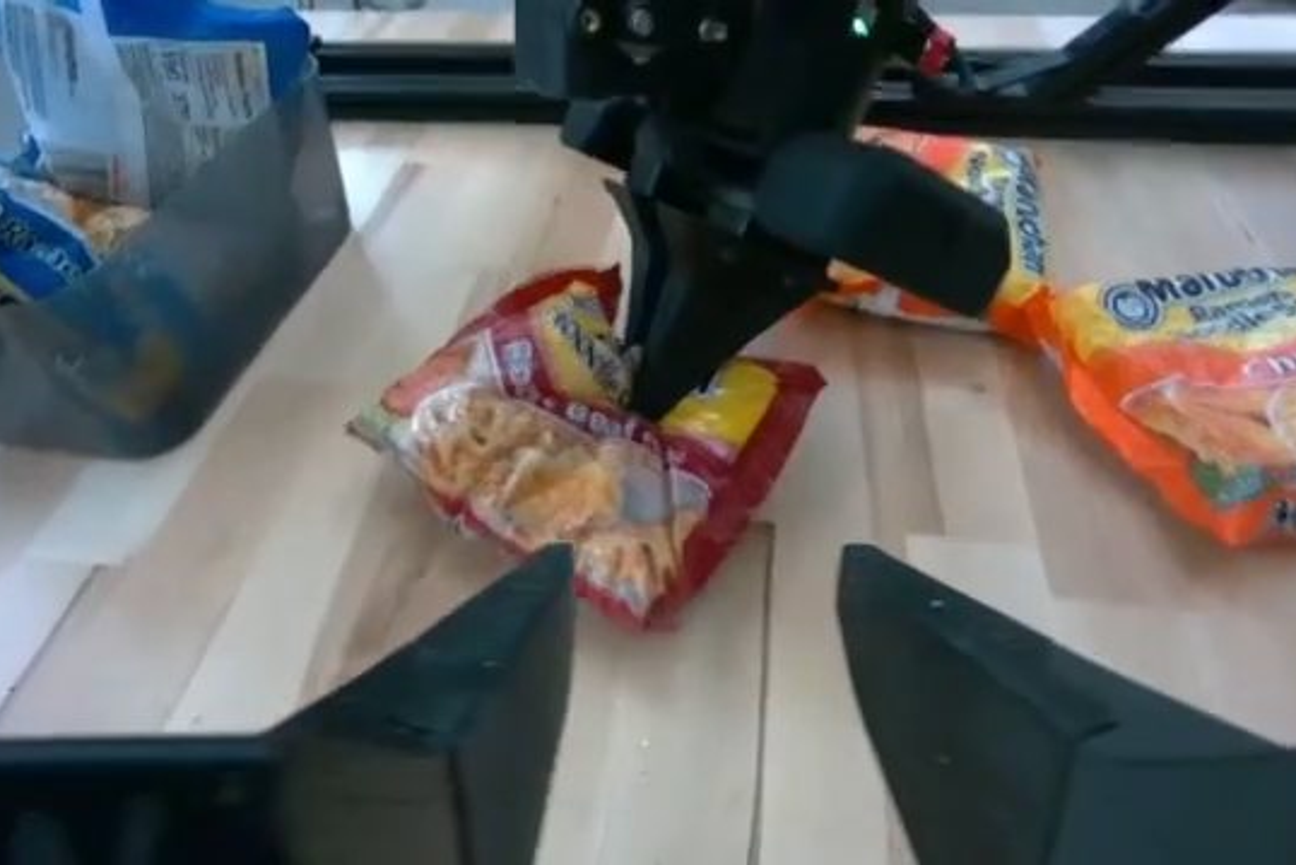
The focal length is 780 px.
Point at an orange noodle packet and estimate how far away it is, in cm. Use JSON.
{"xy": [986, 167], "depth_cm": 35.7}
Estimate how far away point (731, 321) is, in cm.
25.1
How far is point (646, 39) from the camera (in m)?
0.198
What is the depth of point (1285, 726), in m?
0.212
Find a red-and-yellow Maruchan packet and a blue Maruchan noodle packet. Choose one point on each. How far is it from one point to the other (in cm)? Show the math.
Red-and-yellow Maruchan packet: pixel (543, 468), depth ≈ 24.8 cm
Blue Maruchan noodle packet: pixel (145, 75), depth ≈ 30.0 cm
Offset across the image ≈ 22.1 cm
Depth offset = 30.0 - 24.8 = 5.2 cm
Total distance = √(offset across the image² + depth offset²) = √(22.1² + 5.2²) = 22.7 cm
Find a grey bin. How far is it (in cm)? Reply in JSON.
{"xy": [119, 357], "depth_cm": 27.5}
